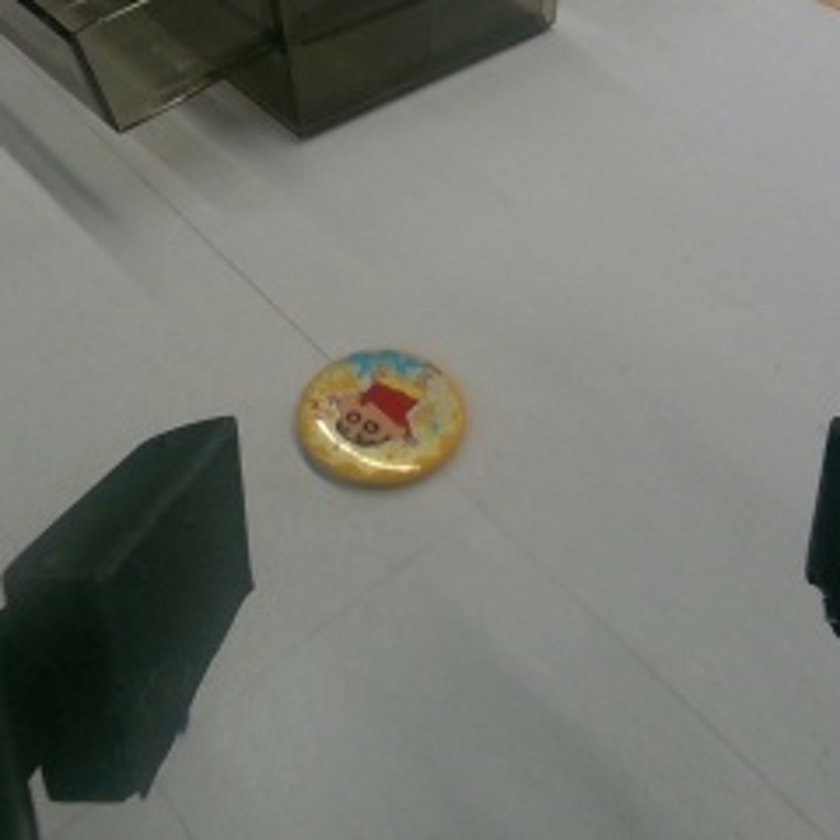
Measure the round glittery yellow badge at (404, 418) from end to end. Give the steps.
Actual span ≈ 4.3 cm
Edge pixels: (299, 418), (463, 418)
Span in the image = 463 - 299 = 164 px
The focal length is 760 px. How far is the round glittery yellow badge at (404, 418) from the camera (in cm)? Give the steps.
Distance from the camera = focal length × actual span / span in the image = 760 × 4.3 / 164 = 19.9 cm
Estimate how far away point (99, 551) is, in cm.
6.7
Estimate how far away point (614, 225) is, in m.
0.253
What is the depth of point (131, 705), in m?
0.068
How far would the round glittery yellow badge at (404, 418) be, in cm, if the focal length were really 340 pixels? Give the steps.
Distance from the camera = focal length × actual span / span in the image = 340 × 4.3 / 164 = 8.9 cm
